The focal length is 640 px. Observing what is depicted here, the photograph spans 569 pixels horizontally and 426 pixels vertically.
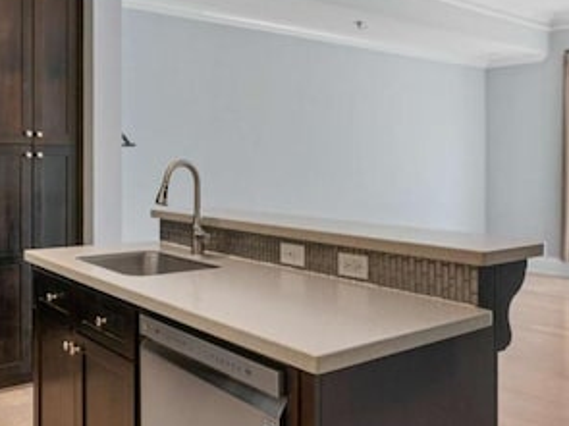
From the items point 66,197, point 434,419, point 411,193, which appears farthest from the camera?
point 411,193

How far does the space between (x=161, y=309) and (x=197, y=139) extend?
11.5ft

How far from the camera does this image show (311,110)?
6152 mm

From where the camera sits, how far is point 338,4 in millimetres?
4778

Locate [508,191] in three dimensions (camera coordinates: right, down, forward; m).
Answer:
(2.61, -0.28, 8.05)

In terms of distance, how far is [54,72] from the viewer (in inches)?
139

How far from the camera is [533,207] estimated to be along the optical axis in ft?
25.4

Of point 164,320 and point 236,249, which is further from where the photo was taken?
point 236,249

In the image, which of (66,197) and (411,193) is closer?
(66,197)

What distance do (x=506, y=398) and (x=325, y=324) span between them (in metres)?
2.50

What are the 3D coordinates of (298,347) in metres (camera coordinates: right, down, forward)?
(0.02, 0.29, 1.41)

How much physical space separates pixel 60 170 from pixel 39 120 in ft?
1.05

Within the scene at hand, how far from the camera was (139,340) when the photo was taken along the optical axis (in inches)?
75.6

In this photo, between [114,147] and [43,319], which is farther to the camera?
[114,147]

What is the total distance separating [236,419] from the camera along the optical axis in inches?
63.8

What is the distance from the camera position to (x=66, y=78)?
357 cm

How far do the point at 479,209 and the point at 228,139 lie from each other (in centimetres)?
407

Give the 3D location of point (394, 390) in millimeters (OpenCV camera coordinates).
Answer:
(253, 421, 1615)

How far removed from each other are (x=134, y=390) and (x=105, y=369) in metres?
0.19

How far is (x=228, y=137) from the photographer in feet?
17.7

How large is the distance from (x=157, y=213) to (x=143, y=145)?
212 centimetres

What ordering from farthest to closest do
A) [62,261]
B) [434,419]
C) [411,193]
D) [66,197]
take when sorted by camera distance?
[411,193] → [66,197] → [62,261] → [434,419]

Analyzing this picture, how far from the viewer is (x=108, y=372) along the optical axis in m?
2.06
